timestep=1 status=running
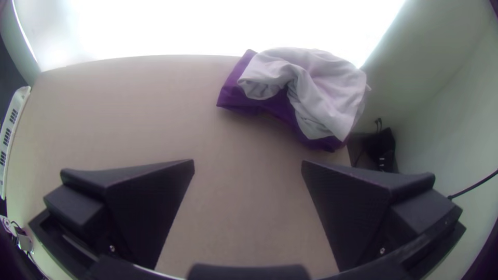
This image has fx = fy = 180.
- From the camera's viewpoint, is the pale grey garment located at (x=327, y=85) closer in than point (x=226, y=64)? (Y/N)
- Y.
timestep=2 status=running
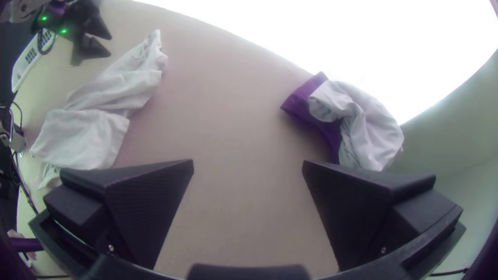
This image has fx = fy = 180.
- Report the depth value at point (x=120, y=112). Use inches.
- 12.4 inches.
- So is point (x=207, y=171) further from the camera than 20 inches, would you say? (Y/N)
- N.
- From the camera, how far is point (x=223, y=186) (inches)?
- 12.3 inches.
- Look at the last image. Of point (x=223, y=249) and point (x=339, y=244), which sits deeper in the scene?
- Point (x=223, y=249).
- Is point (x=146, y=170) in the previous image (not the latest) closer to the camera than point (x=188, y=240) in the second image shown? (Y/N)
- Y.
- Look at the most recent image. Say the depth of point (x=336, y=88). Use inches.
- 14.9 inches.
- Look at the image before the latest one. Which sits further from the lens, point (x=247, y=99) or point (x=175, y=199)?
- Point (x=247, y=99).
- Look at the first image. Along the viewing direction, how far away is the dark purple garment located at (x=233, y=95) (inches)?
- 13.7 inches.
